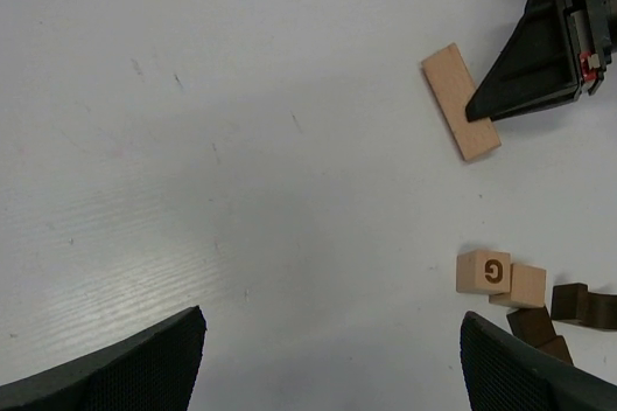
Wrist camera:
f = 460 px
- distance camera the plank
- Roughly 360 mm.
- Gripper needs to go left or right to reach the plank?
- Right.
